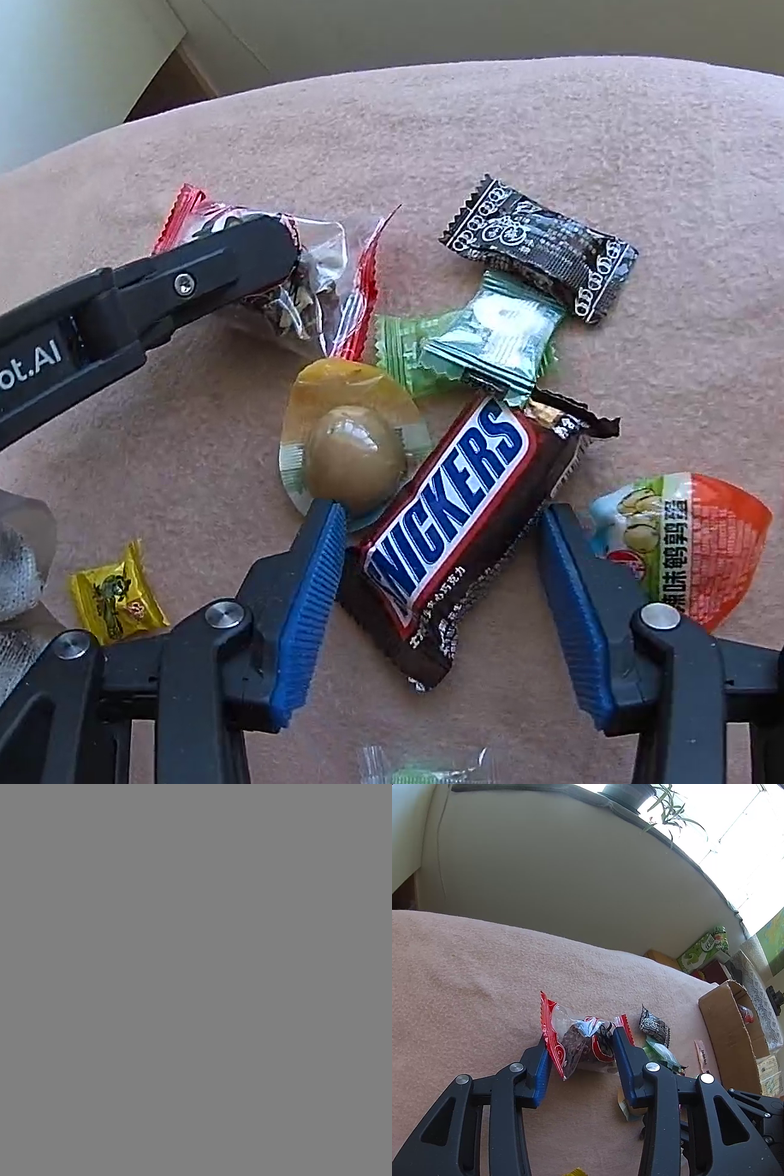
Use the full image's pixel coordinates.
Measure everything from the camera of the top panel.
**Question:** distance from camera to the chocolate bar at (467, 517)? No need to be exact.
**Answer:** Approx. 11 centimeters.

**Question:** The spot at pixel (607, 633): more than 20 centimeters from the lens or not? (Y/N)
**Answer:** N.

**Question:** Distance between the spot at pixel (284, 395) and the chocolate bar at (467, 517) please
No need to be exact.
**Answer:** Approx. 7 centimeters.

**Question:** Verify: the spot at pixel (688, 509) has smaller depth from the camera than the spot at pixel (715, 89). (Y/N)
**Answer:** Y.

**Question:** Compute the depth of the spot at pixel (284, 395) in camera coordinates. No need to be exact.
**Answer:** Approx. 16 centimeters.

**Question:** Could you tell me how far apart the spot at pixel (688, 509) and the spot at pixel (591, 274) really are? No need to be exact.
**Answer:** Approx. 7 centimeters.

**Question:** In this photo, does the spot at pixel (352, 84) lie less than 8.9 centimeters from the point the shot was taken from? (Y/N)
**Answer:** N.

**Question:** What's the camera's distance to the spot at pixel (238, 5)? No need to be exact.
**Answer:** Approx. 51 centimeters.

